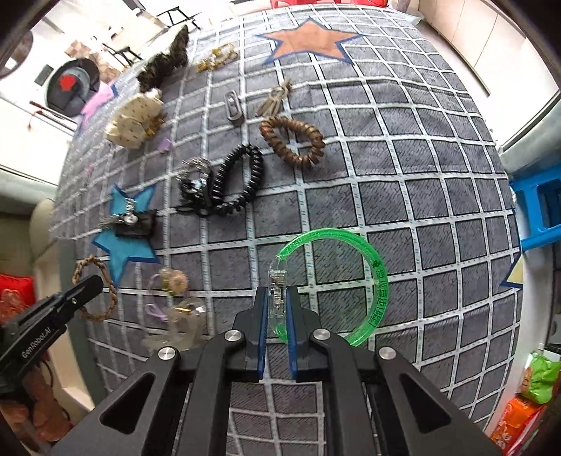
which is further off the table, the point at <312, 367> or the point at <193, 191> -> It's the point at <312, 367>.
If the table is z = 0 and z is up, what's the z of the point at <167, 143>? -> It's 0 cm up.
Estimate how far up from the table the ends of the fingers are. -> The drop is 3 cm.
